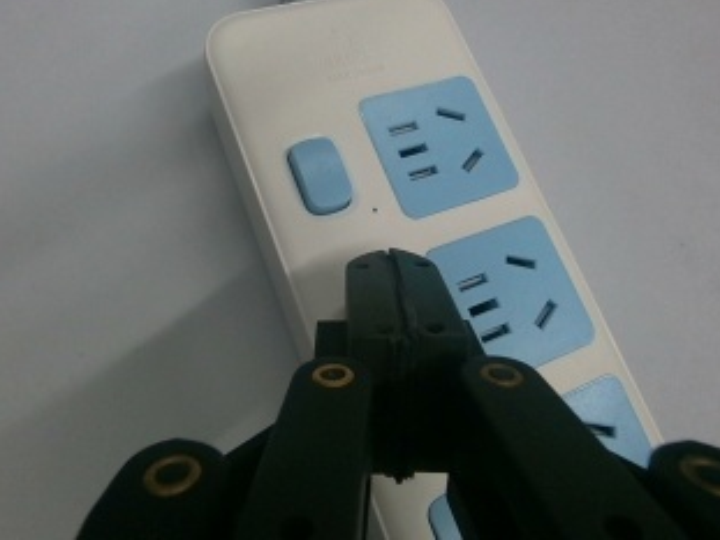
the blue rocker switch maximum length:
0.8 inches
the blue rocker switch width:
0.5 inches
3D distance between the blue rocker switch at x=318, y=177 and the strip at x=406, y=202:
0.9 inches
